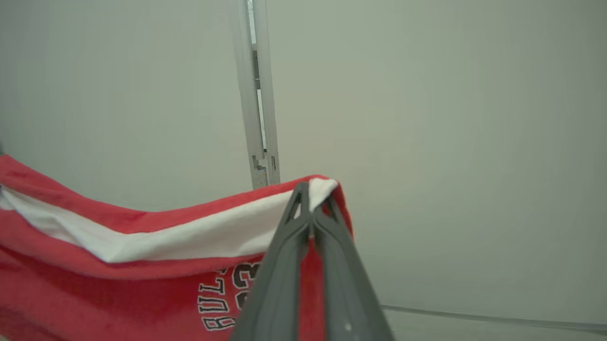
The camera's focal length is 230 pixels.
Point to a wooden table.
This image doesn't seem to have a wooden table in it.
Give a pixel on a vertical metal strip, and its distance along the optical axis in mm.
<259, 94>, 535 millimetres
